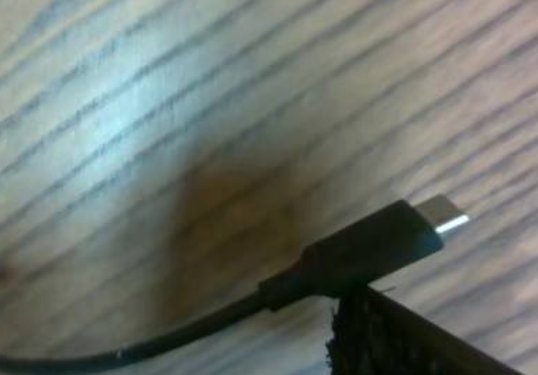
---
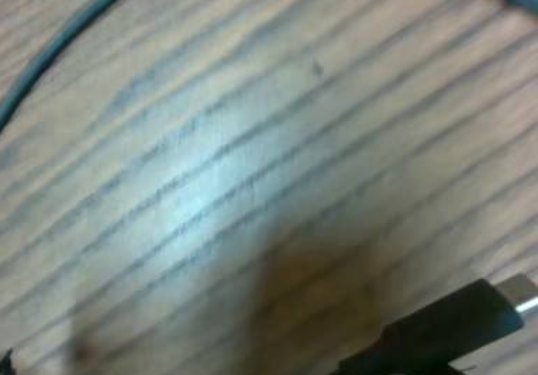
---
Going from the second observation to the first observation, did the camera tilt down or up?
down

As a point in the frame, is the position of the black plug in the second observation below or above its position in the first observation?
below

